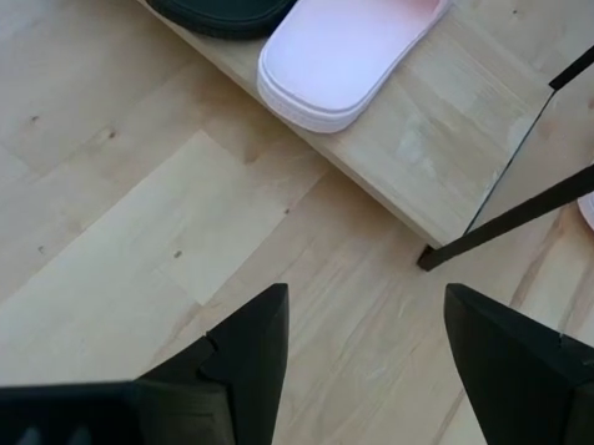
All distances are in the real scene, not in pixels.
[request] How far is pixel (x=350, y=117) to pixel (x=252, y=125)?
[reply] 9.5 centimeters
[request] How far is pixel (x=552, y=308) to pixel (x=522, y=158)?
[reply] 14.6 centimeters
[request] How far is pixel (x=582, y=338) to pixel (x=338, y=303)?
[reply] 22.7 centimeters
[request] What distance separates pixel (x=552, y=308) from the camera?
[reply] 33.8 centimeters
